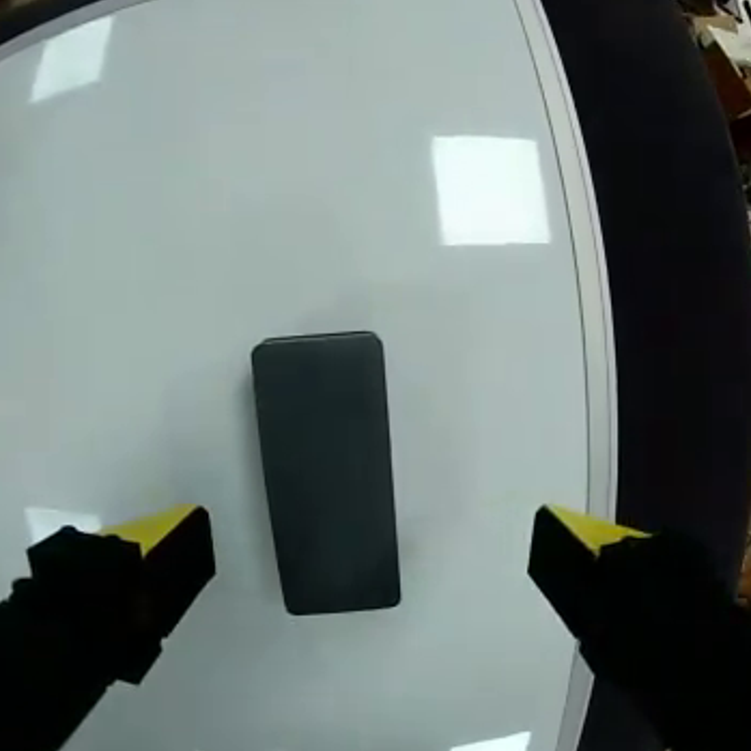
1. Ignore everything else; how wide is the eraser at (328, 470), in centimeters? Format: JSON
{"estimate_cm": 4.6}
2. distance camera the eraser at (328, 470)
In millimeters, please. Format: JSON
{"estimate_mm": 158}
